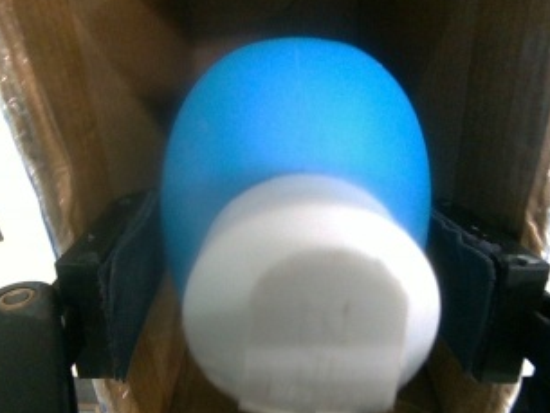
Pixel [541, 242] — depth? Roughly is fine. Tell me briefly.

Depth: 7 centimetres.

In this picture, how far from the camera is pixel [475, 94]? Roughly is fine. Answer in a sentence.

I'd estimate 9 centimetres.

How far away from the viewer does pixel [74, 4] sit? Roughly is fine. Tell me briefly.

9 centimetres.

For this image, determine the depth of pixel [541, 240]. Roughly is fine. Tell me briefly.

Looks like 7 centimetres.

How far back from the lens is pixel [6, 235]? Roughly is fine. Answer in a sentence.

The camera is 28 centimetres from pixel [6, 235].

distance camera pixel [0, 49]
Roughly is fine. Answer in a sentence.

I'd say 6 centimetres.

